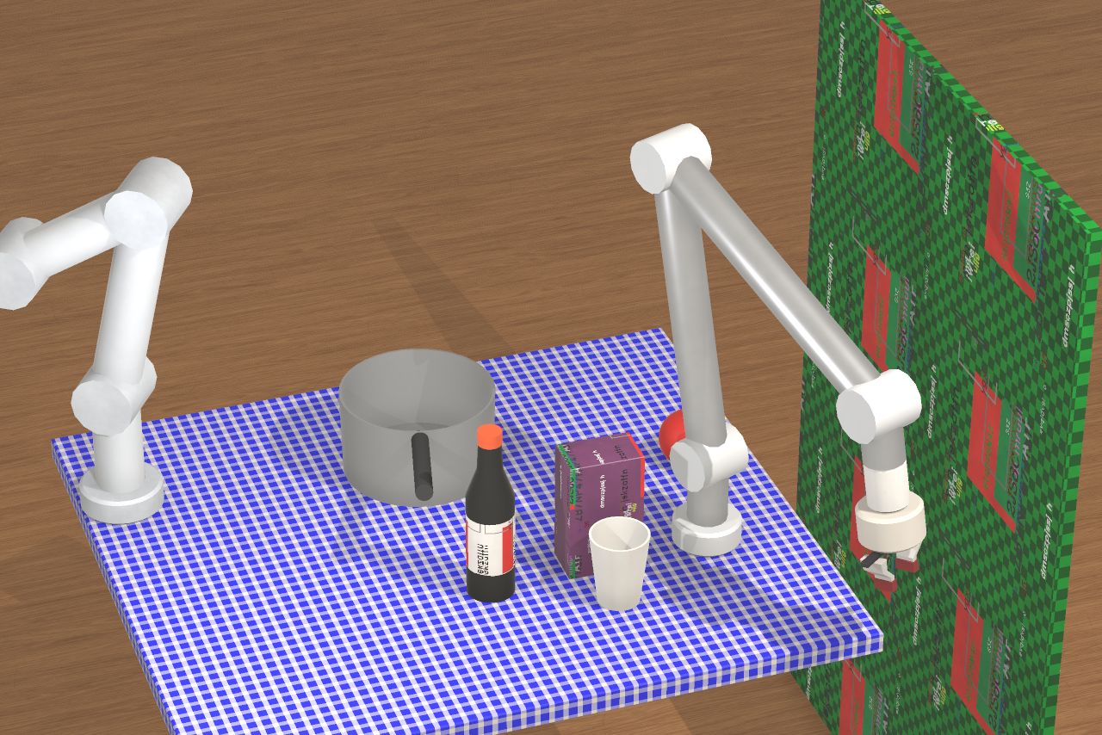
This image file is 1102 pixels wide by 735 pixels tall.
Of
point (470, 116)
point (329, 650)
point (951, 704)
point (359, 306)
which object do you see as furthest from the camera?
point (470, 116)

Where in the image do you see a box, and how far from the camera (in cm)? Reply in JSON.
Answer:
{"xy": [594, 493], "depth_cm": 430.2}

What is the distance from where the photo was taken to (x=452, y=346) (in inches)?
238.52

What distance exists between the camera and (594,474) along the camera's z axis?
428.7 centimetres

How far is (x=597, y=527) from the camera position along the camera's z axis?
14.092 ft

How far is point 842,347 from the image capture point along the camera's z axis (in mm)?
4058

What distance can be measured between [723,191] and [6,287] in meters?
0.870

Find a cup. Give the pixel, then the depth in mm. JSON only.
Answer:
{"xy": [619, 560], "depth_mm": 4252}

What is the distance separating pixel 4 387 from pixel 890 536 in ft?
7.489

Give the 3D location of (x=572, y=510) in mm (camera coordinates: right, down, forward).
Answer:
(27, 174, 4305)

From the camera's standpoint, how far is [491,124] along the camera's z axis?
6742 mm

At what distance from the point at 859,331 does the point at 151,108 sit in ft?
7.835

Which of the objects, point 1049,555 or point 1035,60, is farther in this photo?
point 1035,60

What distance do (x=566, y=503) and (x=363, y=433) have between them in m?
0.307

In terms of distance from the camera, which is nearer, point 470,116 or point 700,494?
point 700,494

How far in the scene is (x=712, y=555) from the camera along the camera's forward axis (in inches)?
173.06

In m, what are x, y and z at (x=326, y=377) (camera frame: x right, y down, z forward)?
(-0.379, 0.017, 5.973)

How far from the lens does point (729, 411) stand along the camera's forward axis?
588.5cm

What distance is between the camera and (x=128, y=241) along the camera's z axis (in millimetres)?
4231
